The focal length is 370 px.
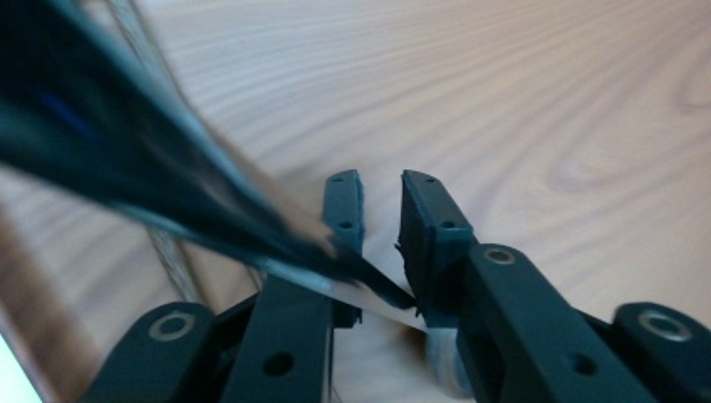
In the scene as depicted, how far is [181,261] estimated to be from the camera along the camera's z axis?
0.10 metres

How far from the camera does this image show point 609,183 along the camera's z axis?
0.16 m

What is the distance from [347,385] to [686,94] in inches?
8.30

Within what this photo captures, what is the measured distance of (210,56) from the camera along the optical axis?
110 mm

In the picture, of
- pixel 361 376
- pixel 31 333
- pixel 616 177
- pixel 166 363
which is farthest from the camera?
pixel 616 177

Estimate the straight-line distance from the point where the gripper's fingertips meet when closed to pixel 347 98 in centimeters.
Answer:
4.1

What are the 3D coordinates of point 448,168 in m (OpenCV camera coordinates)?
(0.034, -0.012, 0.134)

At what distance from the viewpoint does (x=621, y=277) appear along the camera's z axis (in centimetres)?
16.1

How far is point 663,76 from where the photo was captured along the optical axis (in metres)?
0.17

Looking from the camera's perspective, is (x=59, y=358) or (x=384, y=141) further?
(x=384, y=141)

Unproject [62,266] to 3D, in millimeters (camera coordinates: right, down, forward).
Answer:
(-78, 17, 96)

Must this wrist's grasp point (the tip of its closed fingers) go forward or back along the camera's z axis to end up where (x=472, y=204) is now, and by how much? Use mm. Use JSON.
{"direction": "forward", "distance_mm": 26}

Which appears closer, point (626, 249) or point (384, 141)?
point (384, 141)

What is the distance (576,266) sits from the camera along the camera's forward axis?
0.500ft

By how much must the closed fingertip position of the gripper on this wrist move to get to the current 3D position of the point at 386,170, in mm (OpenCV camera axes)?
(1, -13, 15)

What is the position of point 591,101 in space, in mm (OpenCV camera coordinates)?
(103, -44, 158)

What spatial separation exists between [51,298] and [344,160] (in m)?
0.09

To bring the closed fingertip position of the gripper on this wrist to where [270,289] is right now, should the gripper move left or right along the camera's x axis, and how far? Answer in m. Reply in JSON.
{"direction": "left", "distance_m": 0.025}

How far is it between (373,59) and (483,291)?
92 mm

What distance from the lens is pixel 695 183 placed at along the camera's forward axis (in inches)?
7.06

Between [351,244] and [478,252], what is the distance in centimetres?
2.6

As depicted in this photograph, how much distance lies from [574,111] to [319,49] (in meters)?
0.11

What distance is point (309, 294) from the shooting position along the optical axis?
0.207ft

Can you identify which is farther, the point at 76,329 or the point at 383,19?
the point at 383,19

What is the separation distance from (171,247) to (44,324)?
0.112 ft

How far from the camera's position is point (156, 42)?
0.344ft

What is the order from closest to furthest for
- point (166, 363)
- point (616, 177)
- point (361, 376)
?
point (166, 363) → point (361, 376) → point (616, 177)
